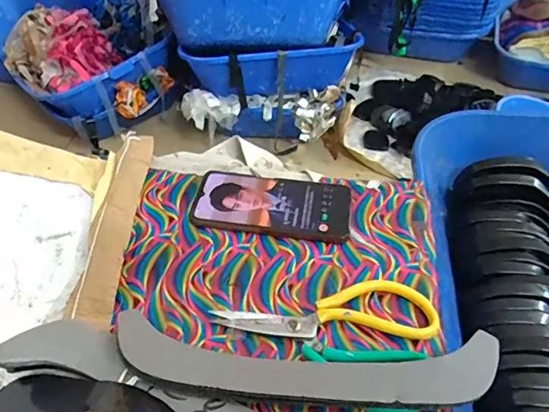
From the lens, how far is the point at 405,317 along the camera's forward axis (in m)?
0.40

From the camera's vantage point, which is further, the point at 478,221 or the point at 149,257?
the point at 478,221

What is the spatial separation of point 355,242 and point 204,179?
0.18m

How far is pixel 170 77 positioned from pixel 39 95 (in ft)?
1.44

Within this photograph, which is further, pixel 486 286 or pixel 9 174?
pixel 486 286

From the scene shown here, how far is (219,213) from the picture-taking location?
0.48 meters

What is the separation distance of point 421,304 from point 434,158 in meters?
0.36

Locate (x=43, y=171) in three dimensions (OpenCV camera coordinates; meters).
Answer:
(-0.247, -0.037, 0.496)

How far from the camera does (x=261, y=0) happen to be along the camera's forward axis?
1.38 m

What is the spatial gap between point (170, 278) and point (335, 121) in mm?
1242

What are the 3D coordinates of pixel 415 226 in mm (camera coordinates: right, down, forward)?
(145, 21, 476)

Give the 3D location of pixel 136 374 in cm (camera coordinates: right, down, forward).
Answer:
(-10.1, 12.4, 34.1)

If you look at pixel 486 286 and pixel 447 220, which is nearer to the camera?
pixel 486 286

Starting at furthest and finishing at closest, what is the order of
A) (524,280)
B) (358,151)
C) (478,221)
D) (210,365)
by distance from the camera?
(358,151) → (478,221) → (524,280) → (210,365)

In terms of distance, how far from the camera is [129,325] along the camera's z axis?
1.194 ft

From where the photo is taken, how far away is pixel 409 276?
0.44m

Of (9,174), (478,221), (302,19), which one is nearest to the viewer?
(9,174)

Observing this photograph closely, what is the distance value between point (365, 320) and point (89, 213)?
287 mm

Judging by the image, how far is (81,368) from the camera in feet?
1.14

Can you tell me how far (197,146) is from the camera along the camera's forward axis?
1.63 metres

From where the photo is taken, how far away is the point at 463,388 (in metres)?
0.34

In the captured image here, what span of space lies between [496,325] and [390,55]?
1.75 metres

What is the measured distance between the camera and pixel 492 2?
2.00 m
